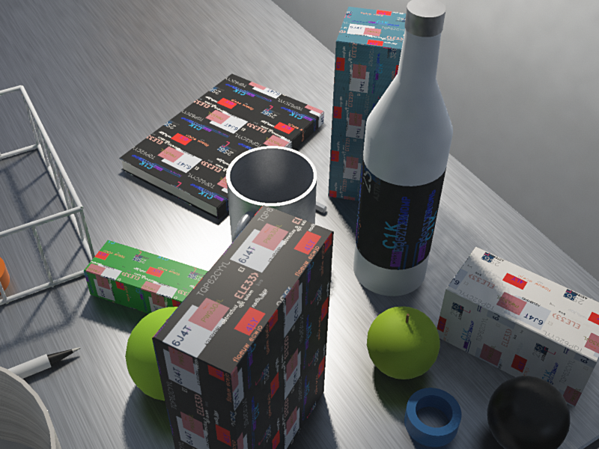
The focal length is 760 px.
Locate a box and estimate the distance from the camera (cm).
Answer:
(250, 339), 47.3 cm

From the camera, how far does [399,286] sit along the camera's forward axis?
76.0cm

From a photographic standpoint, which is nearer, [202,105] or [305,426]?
[305,426]

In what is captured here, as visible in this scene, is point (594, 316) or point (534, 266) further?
point (534, 266)

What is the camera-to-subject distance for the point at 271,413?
55.9cm

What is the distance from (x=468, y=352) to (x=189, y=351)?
1.127 feet

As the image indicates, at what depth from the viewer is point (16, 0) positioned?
1187mm

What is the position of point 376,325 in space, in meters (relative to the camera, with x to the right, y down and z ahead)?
(0.069, 0.090, 0.680)

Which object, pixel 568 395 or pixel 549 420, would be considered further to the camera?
pixel 568 395

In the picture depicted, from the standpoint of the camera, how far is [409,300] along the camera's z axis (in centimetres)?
76.6

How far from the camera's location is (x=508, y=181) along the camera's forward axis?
111.7 centimetres

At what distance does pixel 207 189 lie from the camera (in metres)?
0.853

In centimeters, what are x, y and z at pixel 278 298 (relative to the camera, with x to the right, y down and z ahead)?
(-1.3, 4.8, 49.6)

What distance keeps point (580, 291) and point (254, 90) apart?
0.474 metres

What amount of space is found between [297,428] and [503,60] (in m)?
0.620

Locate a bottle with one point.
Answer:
(404, 163)

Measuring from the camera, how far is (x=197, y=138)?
3.010 feet

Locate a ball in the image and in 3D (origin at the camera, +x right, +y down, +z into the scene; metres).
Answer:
(528, 414), at (0.182, 0.151, 0.604)

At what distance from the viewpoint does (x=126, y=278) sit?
73.3 cm

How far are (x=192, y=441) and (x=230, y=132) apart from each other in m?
0.467
